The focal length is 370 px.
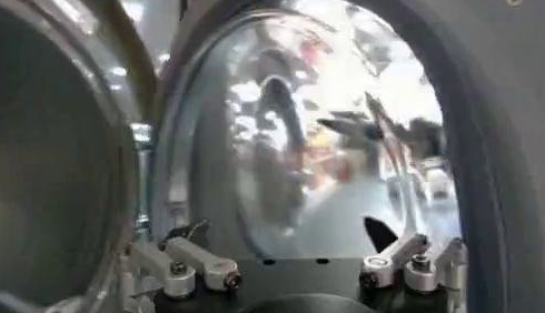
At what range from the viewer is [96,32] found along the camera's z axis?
0.452m

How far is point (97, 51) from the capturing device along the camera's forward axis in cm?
45.6

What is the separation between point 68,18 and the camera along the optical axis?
41.6cm

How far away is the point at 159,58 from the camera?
541 mm

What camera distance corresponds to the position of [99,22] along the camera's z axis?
0.454 meters

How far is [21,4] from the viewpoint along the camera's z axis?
1.226 feet

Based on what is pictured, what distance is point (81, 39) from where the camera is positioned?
436 millimetres

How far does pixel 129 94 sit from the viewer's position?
50.6 cm
